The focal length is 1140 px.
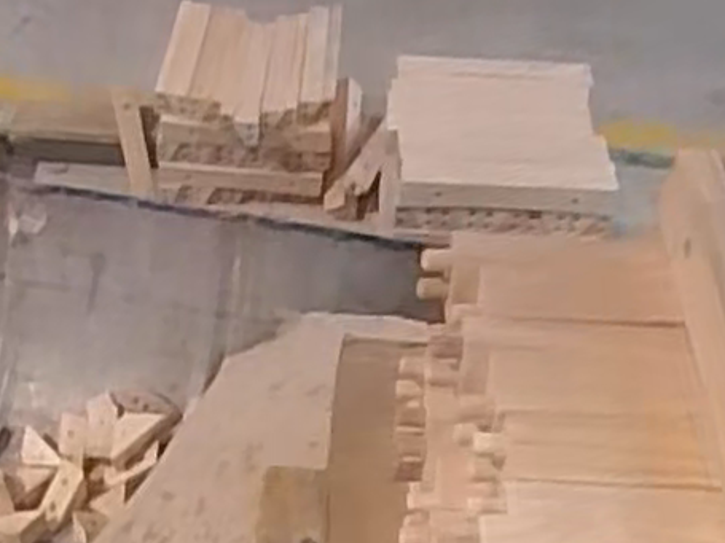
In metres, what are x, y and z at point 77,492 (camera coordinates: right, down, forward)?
(-0.338, 0.263, 1.320)

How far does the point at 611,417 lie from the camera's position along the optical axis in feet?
1.555

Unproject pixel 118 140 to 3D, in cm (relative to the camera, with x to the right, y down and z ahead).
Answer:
(-41.4, -22.4, 193.1)

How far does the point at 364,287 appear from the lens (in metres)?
1.387

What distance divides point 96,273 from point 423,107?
458mm

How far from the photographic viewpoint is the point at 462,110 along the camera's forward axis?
1.480 m

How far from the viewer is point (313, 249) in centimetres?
137.4

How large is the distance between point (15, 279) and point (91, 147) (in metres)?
0.587

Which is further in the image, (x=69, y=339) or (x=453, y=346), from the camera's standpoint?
(x=69, y=339)

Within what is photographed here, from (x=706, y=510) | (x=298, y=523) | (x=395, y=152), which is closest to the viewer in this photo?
(x=706, y=510)

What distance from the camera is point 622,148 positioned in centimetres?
207.3

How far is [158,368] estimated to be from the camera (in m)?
1.393

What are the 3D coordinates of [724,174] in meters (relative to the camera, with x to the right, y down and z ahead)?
(0.154, -0.041, 0.524)

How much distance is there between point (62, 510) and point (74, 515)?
0.061ft

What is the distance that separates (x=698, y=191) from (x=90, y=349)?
101.2cm

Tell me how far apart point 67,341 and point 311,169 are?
48.8 centimetres

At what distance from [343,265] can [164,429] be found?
291 mm

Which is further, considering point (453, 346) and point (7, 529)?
point (7, 529)

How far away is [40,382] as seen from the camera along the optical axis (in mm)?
1405

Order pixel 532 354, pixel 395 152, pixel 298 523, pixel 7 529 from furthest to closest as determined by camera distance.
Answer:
pixel 395 152 → pixel 7 529 → pixel 298 523 → pixel 532 354

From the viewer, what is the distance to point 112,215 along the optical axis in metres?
1.379

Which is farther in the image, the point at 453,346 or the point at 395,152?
the point at 395,152

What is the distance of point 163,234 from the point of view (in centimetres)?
136.8
